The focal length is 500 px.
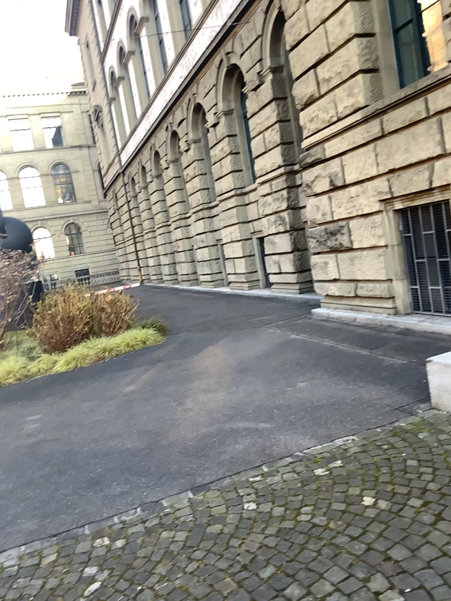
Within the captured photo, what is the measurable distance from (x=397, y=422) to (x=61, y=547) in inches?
101

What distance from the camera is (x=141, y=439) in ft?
14.9

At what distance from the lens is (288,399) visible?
16.2 ft

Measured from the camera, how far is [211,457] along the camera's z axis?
3.92 meters

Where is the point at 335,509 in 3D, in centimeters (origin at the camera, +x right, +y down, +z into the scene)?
(64, 125, 287)

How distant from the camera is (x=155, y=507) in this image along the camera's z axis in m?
3.30

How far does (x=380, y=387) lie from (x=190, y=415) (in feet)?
6.12

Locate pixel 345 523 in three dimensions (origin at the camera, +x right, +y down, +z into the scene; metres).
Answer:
(0.66, 1.26, 2.72)

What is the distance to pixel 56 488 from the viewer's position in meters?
3.86

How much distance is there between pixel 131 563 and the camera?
2.73 metres

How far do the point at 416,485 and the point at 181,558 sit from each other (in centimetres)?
144

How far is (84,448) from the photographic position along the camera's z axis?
4.55 m

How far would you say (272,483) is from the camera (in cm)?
332

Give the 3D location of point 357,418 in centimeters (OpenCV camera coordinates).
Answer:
(111, 104, 417)

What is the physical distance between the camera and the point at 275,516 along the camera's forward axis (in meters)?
2.91
